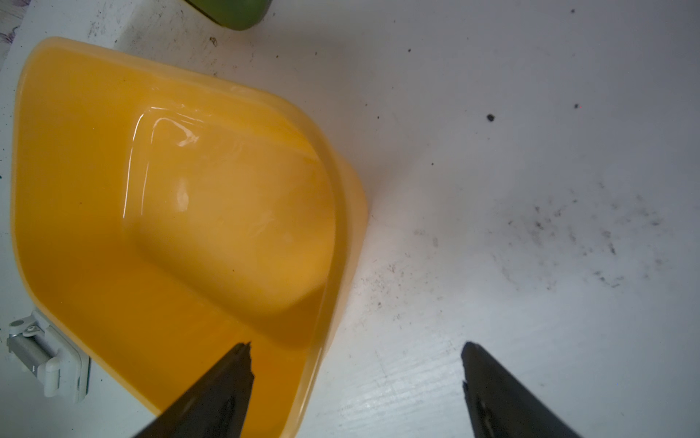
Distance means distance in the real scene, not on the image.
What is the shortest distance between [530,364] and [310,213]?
14.7 centimetres

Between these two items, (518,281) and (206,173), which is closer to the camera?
(518,281)

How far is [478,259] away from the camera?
13.3 cm

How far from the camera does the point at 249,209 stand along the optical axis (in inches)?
7.09

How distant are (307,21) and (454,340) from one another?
20.1 cm

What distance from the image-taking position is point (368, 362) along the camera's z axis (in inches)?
6.29

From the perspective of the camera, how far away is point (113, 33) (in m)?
0.217

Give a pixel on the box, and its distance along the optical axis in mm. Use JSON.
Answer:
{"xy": [113, 227], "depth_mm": 216}

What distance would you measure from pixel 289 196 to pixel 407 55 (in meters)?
0.107

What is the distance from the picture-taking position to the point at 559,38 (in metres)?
0.114

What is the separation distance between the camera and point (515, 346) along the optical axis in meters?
0.130

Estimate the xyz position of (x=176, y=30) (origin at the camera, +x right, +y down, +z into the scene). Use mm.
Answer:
(-138, -137, 192)

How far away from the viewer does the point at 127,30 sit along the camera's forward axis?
211 mm

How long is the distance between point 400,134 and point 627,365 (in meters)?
0.152

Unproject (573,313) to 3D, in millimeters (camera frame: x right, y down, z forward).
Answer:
(109, 44, 121)

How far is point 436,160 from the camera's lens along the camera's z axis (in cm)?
13.6

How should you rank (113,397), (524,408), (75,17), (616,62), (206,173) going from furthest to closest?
(113,397) > (75,17) > (206,173) > (616,62) > (524,408)

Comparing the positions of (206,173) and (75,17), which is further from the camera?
(75,17)
